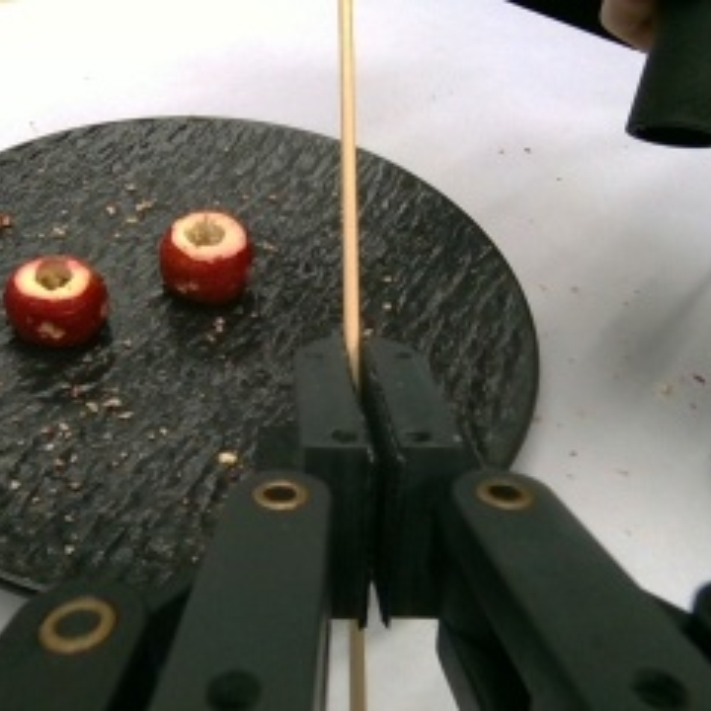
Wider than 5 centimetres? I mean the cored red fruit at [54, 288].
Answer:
no
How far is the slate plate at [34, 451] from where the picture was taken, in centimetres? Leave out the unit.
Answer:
16.5
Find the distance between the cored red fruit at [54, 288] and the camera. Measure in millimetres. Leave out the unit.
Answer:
197
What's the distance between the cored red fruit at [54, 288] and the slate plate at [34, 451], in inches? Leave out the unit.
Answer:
2.2
